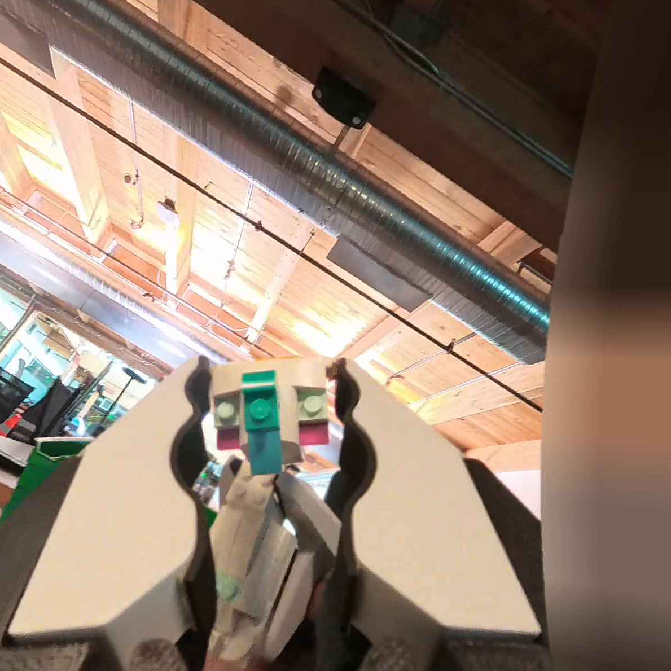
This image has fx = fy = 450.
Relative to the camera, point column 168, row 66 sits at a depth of 8 feet.
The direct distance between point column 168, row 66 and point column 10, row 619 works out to 10 feet.
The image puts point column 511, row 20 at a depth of 9 feet.
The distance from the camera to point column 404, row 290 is 10 feet.
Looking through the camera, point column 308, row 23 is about 8 feet away.
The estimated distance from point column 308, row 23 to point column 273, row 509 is 9 feet.
